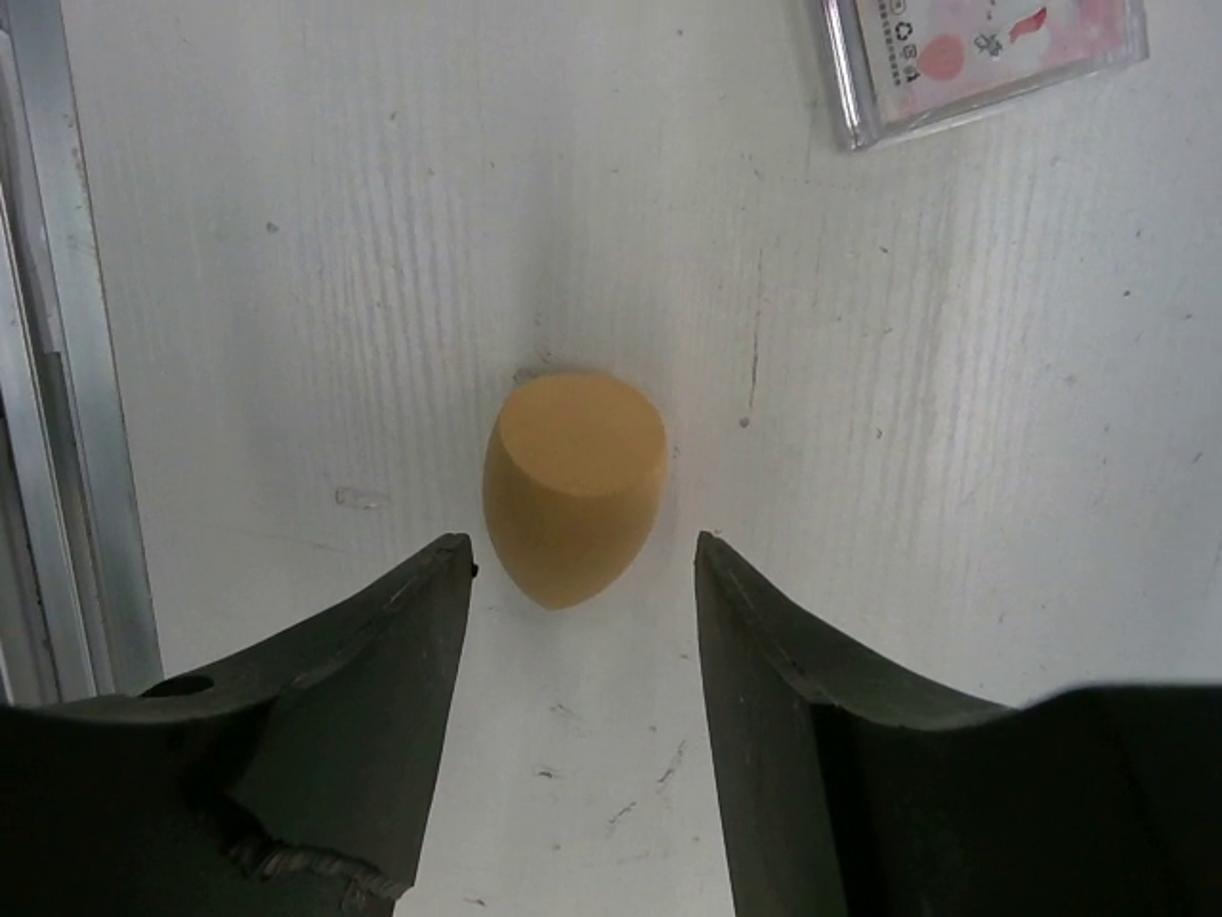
By my estimate, the metal rail seen at <48, 383> is 0.18 meters from the camera.
Taking depth into account, the tan-orange egg-shaped sponge seen at <571, 484> and the metal rail seen at <48, 383> are 0.14 meters apart.
The breadth of the tan-orange egg-shaped sponge seen at <571, 484> is about 0.04 meters.
The z-distance from the camera to the tan-orange egg-shaped sponge seen at <571, 484> is 0.15 meters.
